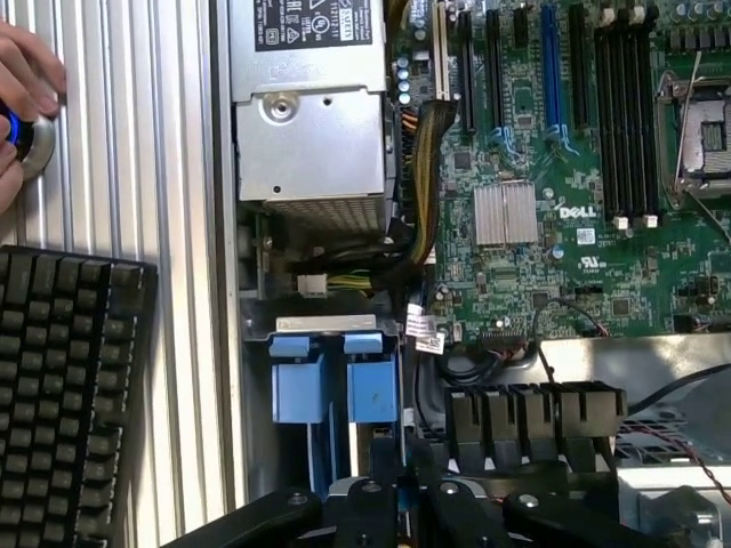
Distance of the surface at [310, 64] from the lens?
Around 18.9 centimetres.
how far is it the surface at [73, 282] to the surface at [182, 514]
Around 20.3 centimetres.
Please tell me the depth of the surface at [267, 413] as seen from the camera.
Around 21.1 centimetres.
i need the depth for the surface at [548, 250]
Around 32.5 centimetres.
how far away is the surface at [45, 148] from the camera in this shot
Around 35.6 centimetres.
